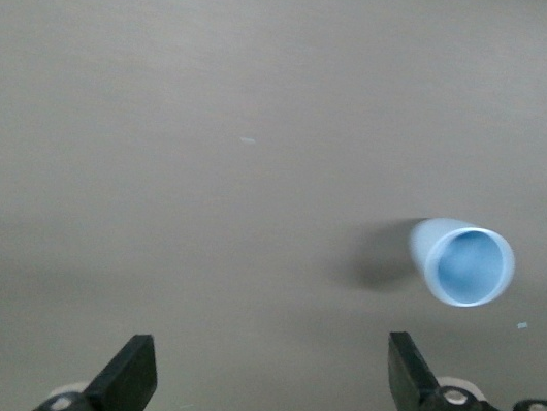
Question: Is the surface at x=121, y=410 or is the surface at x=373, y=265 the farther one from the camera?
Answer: When the surface at x=121, y=410 and the surface at x=373, y=265 are compared by camera distance, the farther is the surface at x=373, y=265.

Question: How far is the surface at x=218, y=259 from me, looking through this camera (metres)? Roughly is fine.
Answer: The surface at x=218, y=259 lies at roughly 0.49 m from the camera.

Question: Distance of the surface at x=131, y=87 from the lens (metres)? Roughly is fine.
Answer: In camera coordinates, the surface at x=131, y=87 has a depth of 0.46 m.

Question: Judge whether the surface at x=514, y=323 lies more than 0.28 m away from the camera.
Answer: Yep.

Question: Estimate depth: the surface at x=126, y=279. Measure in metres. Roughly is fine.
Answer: The camera is separated from the surface at x=126, y=279 by 0.50 m.

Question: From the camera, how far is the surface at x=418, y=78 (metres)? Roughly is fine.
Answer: The camera sees the surface at x=418, y=78 at a depth of 0.44 m.

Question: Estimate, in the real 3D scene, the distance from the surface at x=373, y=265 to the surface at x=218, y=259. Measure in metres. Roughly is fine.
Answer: The actual distance between the surface at x=373, y=265 and the surface at x=218, y=259 is close to 0.19 m.

